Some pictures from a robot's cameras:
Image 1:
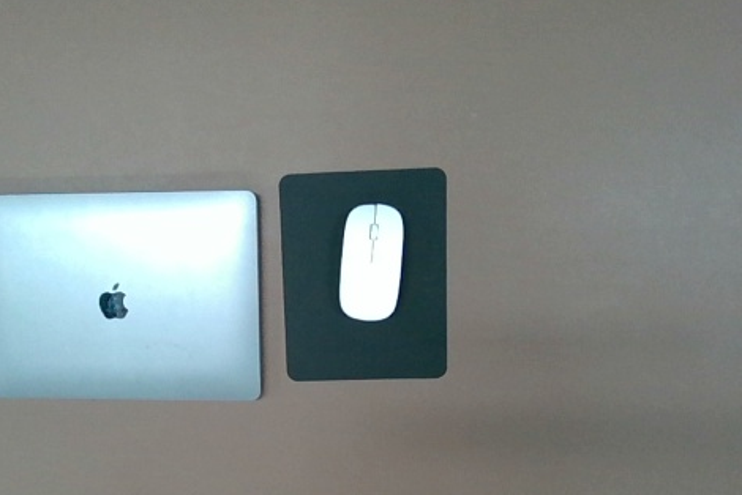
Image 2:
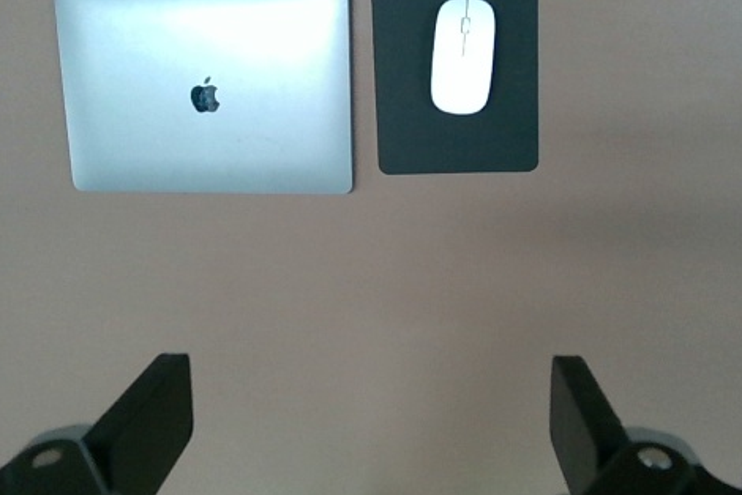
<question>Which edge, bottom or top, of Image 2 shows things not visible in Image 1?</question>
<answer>bottom</answer>
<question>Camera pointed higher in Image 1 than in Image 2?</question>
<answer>yes</answer>
